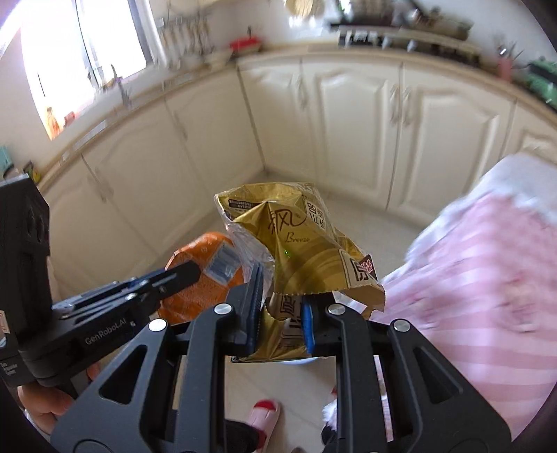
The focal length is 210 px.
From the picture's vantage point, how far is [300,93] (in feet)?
2.709

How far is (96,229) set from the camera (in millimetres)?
690

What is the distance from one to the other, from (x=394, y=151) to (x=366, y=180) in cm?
21.9

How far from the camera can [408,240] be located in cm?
88.6

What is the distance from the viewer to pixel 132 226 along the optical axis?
833 millimetres

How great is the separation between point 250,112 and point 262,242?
1186mm

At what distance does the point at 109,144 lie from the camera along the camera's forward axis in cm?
62.6

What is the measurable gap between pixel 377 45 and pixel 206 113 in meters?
0.826

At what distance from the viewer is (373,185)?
905 millimetres

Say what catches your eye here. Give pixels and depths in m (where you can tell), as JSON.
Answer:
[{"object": "pink slipper", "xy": [265, 415]}, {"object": "pink checked table", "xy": [487, 279]}, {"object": "crumpled gold snack bag", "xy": [296, 244], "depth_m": 0.095}]

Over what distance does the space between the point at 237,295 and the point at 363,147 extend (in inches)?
34.15

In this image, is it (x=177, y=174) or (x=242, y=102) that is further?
(x=242, y=102)

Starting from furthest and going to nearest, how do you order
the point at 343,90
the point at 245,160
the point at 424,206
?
the point at 245,160 → the point at 424,206 → the point at 343,90

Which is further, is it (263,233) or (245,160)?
(245,160)

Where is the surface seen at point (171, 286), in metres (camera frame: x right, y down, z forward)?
(-0.073, 0.048, 0.125)

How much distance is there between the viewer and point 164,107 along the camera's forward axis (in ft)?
2.454

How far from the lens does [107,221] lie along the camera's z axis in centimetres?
72.3

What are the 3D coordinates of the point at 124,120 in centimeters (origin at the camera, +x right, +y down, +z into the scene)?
(-62.7, -38.0, 63.8)
